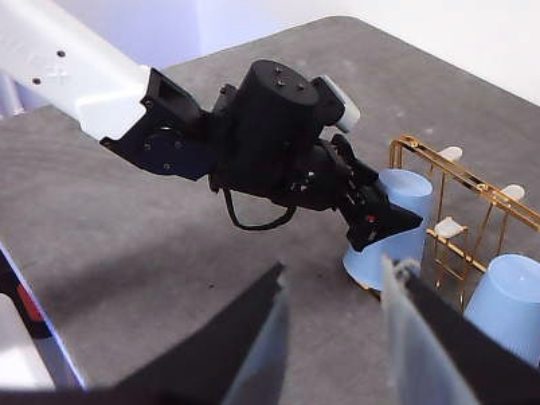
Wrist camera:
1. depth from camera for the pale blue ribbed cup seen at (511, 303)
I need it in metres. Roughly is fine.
About 0.49 metres
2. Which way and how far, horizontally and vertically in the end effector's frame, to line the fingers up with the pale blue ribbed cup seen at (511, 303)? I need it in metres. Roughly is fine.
0.13 metres to the right; 0.21 metres down
